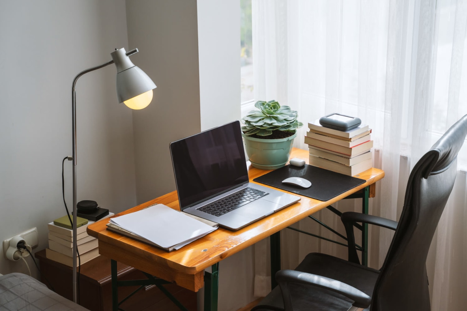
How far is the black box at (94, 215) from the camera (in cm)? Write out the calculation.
Endpoints: (77, 216), (109, 211)
Actual size ≈ 13.0 cm
Size in pixels = √((109 − 77)² + (216 − 211)²) = 32 px
Focal length ≈ 920 px
Distance from the camera = focal length × actual size / size in pixels = 920 × 13.0 / 32 = 373.8 cm
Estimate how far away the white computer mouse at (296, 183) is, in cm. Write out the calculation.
Endpoints: (284, 179), (311, 185)
Actual size ≈ 10.8 cm
Size in pixels = √((311 − 284)² + (185 − 179)²) = 28 px
Distance from the camera = focal length × actual size / size in pixels = 920 × 10.8 / 28 = 354.9 cm
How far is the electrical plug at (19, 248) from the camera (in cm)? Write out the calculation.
Endpoints: (4, 251), (30, 251)
Actual size ≈ 10.5 cm
Size in pixels = 30 − 4 = 26 px
Distance from the camera = focal length × actual size / size in pixels = 920 × 10.5 / 26 = 371.5 cm
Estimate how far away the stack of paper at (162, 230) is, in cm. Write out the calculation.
Endpoints: (107, 224), (217, 227)
Actual size ≈ 39.2 cm
Size in pixels = √((217 − 107)² + (227 − 224)²) = 110 px
Distance from the camera = focal length × actual size / size in pixels = 920 × 39.2 / 110 = 327.9 cm
